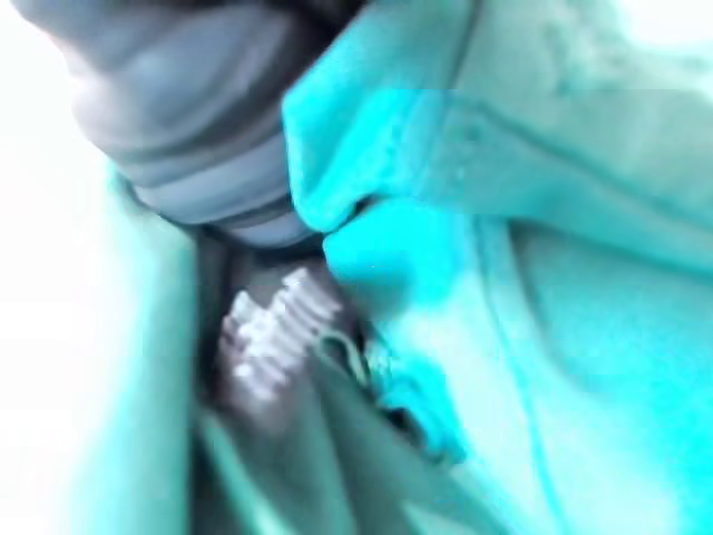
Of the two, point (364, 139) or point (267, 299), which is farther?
point (267, 299)

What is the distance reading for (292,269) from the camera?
83mm

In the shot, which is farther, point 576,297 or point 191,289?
point 191,289

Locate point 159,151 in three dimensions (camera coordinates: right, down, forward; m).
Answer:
(-0.031, -0.023, 0.062)

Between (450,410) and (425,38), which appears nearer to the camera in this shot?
(425,38)

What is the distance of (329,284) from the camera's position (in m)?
0.079

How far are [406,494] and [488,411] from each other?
0.073 ft

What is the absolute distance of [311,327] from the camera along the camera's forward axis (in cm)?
7.8

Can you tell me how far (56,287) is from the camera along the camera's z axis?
0.089 meters

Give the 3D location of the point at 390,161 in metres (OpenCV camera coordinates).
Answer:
(0.009, -0.021, 0.061)

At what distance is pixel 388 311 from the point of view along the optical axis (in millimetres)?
76

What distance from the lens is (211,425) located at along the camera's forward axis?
67 millimetres

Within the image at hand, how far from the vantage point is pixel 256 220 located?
0.077 meters

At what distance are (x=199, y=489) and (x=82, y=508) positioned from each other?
0.034 metres

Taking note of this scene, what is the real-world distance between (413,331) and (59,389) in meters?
0.068

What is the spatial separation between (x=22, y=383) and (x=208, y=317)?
0.123 feet

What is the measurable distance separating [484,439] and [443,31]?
68 mm

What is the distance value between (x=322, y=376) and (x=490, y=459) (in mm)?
36

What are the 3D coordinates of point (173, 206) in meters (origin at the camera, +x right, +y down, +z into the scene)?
(-0.034, -0.016, 0.073)

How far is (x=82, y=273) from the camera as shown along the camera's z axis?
0.093 meters

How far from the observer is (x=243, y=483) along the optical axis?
0.061m
